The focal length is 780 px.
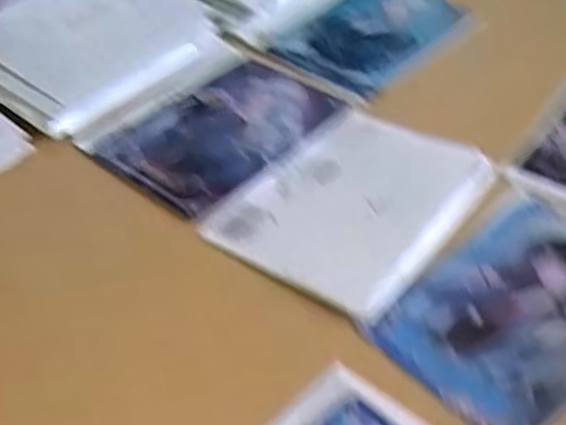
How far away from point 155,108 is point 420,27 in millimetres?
241

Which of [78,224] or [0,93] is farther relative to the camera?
[0,93]

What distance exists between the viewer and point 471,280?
1.608 ft

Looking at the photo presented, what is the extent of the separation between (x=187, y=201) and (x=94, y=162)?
87 millimetres

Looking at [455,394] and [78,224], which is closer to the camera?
[455,394]

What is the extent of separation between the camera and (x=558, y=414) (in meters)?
0.419

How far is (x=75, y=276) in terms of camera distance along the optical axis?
1.596ft

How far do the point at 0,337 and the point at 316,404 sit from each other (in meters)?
0.190

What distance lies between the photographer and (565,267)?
1.637ft

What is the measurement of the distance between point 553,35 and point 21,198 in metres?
0.444

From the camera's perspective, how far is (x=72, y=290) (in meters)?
0.480

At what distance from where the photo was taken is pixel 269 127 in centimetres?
58.3

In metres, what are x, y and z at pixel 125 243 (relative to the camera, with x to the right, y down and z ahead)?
(-0.103, 0.020, 0.501)

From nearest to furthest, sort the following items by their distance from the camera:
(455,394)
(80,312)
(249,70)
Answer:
(455,394) < (80,312) < (249,70)

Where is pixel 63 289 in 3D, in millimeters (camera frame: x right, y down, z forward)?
(-139, 49, 481)

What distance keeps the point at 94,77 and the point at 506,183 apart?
1.046ft

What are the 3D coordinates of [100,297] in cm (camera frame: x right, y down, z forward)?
(-11.4, 5.2, 47.6)

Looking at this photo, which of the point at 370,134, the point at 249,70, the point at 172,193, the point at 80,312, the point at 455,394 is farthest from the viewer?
the point at 249,70

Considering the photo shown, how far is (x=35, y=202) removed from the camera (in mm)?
524

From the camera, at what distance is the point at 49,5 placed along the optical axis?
69.8 cm

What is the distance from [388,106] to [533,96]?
0.119 metres

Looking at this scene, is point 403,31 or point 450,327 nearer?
point 450,327

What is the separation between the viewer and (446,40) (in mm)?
684
